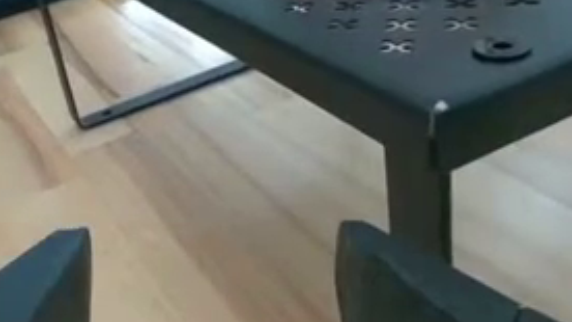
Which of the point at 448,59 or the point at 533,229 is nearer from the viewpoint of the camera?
the point at 448,59

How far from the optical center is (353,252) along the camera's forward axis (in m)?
0.101

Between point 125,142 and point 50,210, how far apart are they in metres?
0.071

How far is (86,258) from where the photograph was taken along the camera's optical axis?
0.092 m

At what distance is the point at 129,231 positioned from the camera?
12.61 inches

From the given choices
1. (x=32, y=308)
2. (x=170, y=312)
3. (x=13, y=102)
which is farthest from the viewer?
(x=13, y=102)

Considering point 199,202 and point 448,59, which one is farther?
point 199,202

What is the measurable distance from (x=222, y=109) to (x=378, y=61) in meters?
0.285

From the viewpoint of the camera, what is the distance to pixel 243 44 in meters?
0.162

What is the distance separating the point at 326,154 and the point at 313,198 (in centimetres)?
3.8

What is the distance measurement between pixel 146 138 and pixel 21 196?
0.082 metres

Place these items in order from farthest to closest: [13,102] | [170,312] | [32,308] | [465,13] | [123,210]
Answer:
[13,102]
[123,210]
[170,312]
[465,13]
[32,308]

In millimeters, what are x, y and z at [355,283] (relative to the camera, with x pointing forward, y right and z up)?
(101, 9, -17)

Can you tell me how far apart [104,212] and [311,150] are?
0.115m

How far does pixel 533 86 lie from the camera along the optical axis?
0.421 feet

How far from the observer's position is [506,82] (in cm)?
12.6

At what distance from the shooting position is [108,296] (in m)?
0.284

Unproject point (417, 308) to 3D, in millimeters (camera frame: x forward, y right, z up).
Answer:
(85, 15, -17)

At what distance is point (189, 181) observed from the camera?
0.353 metres

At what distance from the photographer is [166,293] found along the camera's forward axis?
28.3 centimetres

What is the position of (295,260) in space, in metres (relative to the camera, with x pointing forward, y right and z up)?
(0.296, 0.003, -0.042)

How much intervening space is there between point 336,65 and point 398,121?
20 millimetres

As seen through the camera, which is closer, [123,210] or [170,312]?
[170,312]
